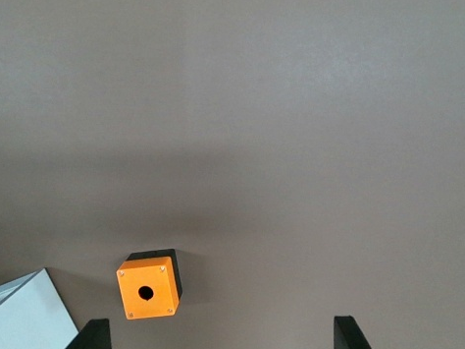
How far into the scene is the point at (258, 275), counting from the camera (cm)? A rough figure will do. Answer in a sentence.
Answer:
I'd estimate 59cm.
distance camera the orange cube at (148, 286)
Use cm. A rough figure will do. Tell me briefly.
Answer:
Depth: 53cm.
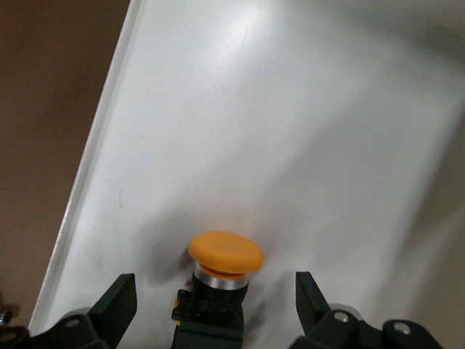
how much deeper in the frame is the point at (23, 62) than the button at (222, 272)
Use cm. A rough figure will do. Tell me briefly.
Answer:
21cm more distance.
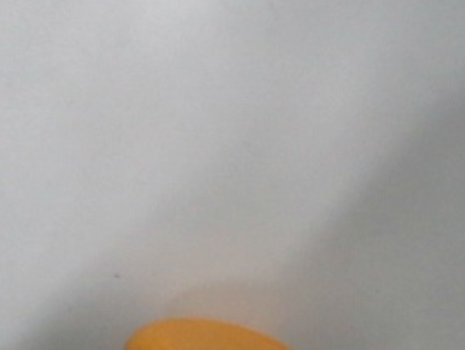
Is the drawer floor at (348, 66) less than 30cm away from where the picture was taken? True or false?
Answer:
True.
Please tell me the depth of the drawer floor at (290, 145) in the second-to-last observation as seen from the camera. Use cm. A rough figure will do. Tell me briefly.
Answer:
16cm, roughly.
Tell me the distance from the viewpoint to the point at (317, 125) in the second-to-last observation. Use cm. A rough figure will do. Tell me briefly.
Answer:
Roughly 16cm.
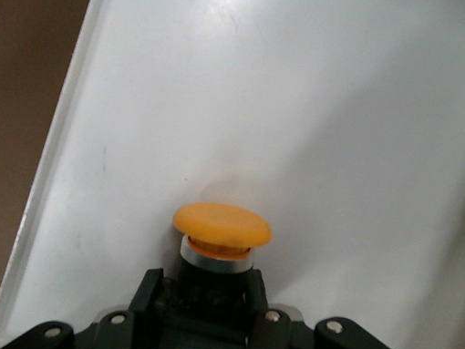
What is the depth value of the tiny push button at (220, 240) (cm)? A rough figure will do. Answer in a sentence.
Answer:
It's about 13cm away.
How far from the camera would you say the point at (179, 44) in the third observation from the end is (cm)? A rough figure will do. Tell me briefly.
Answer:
Estimated at 15cm.
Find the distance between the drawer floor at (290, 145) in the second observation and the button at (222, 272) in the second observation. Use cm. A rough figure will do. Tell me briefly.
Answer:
8cm or so.
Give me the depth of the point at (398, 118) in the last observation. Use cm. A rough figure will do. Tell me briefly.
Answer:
About 16cm from the camera.
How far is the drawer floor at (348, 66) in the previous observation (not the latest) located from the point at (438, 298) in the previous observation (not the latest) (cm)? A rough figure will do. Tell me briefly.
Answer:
Straight line: 6cm.
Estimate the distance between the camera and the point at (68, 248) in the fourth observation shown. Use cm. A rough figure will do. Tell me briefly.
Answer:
16cm or so.
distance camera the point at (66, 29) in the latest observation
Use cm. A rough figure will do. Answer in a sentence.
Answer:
The camera is 35cm from the point at (66, 29) in the latest observation.
